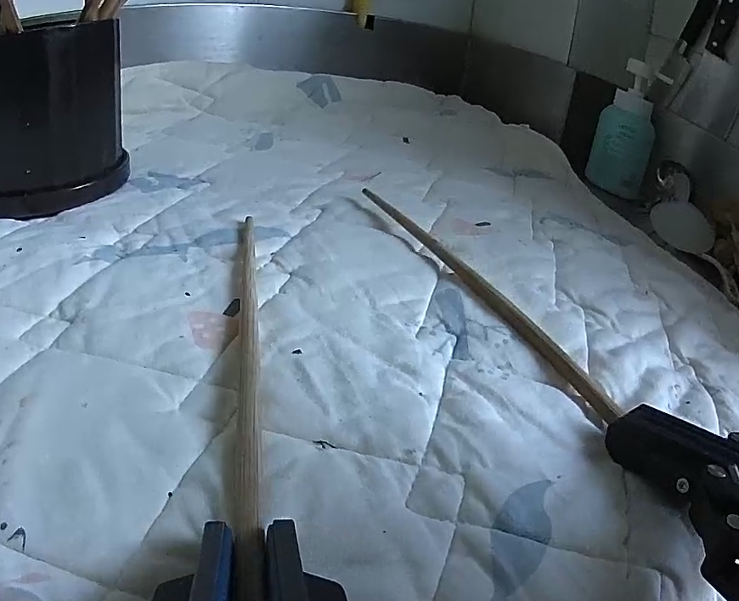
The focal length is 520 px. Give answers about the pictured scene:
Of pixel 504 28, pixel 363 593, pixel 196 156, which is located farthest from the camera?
pixel 504 28

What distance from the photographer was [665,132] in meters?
0.672

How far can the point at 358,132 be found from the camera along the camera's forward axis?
46.3cm

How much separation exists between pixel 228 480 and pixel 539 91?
2.057 ft

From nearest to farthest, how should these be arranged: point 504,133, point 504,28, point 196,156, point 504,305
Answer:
point 504,305, point 196,156, point 504,133, point 504,28

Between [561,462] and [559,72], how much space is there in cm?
55.8

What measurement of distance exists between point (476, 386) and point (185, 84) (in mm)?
398

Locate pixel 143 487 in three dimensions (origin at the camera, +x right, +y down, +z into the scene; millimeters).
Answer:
(-60, 50, 124)

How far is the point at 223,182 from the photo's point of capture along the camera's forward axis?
0.320 metres

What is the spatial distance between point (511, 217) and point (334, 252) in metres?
0.158

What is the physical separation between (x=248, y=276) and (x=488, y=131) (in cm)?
41.1

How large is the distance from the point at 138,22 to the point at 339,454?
1.435 feet

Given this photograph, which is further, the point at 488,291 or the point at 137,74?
the point at 137,74

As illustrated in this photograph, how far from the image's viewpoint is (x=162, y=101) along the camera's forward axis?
0.427 metres

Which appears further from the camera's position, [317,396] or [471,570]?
[317,396]

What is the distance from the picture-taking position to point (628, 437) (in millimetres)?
169

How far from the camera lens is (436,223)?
0.315 meters

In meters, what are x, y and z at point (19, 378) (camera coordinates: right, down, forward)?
(-0.117, 0.023, 0.147)

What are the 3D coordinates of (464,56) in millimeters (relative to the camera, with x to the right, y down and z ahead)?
(145, -340, 666)

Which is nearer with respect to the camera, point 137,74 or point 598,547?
point 598,547

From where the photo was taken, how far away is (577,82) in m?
0.562

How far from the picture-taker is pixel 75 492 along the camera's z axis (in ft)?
0.381

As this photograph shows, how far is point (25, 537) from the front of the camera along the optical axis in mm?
101
